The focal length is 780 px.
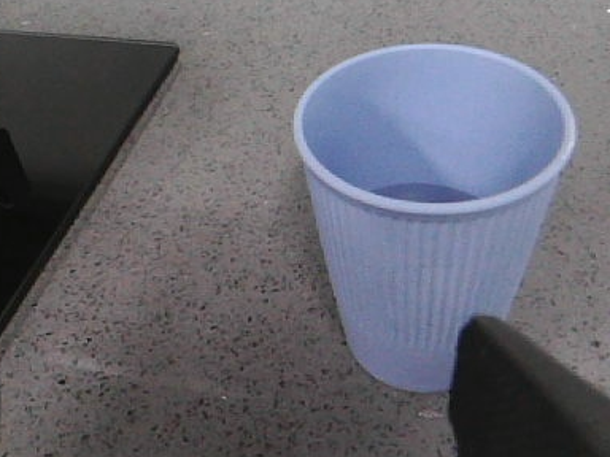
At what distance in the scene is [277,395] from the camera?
11.92 inches

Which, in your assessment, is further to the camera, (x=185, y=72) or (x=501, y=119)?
(x=185, y=72)

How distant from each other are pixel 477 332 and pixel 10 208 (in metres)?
0.317

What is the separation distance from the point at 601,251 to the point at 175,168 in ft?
0.670

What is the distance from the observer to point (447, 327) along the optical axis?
0.256m

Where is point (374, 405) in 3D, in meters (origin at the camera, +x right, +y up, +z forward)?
(0.025, -0.065, 0.297)

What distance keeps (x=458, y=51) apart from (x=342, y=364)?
5.02 inches

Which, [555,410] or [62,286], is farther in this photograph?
[62,286]

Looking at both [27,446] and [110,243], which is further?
[110,243]

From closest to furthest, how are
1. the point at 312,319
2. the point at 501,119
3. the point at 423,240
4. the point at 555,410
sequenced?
the point at 555,410
the point at 423,240
the point at 501,119
the point at 312,319

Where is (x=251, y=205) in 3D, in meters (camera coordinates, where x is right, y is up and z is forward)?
(-0.026, 0.011, 0.379)

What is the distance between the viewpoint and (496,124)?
260 mm

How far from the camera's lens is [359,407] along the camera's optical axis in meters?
0.297

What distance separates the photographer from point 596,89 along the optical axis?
0.421 m

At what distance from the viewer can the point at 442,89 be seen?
0.267 metres

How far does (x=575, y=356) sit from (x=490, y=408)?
0.709 ft

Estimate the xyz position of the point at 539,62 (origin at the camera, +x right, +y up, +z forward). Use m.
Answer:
(0.129, 0.092, 0.439)

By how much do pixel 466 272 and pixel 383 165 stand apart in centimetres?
6.4

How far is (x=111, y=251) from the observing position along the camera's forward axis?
0.362 meters

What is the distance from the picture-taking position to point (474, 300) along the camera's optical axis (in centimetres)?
24.4

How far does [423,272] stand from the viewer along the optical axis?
0.758ft

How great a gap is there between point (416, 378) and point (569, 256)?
0.099 m

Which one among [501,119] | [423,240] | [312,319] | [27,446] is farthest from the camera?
[312,319]
